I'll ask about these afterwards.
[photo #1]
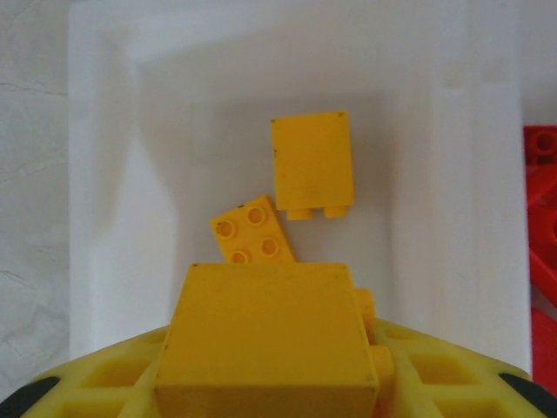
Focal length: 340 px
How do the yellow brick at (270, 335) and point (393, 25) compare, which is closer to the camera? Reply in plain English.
Looking at the yellow brick at (270, 335) and point (393, 25), what sits nearer the lens is the yellow brick at (270, 335).
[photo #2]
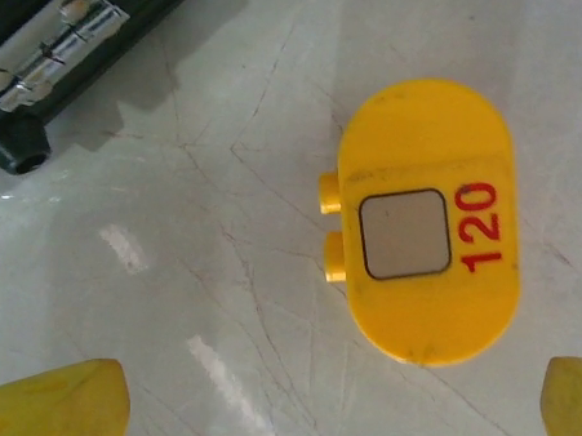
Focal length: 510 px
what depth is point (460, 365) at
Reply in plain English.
Point (460, 365) appears at a camera distance of 0.14 metres.
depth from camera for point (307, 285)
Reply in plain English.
From the lens, point (307, 285) is about 0.14 metres away.
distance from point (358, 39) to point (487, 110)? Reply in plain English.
The straight-line distance between point (358, 39) and point (487, 110) is 0.05 metres.
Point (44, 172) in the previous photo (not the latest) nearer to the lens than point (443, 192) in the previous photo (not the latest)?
No
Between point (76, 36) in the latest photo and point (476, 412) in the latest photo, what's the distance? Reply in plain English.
In the real scene, point (76, 36) in the latest photo and point (476, 412) in the latest photo are separated by 0.14 metres, point to point.
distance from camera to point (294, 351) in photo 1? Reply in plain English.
Point (294, 351) in photo 1 has a depth from the camera of 0.06 metres.
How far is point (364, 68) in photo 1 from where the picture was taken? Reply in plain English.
Point (364, 68) in photo 1 has a depth from the camera of 0.14 metres.
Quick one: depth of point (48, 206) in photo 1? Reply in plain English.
Looking through the camera, point (48, 206) in photo 1 is about 0.20 metres away.
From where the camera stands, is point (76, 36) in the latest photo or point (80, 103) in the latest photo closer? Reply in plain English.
Comparing point (76, 36) in the latest photo with point (80, 103) in the latest photo, the nearer to the camera is point (76, 36) in the latest photo.
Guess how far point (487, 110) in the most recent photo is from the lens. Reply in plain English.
Point (487, 110) in the most recent photo has a depth from the camera of 0.10 metres.
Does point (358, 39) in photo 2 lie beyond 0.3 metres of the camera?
No
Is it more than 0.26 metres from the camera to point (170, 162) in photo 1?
No
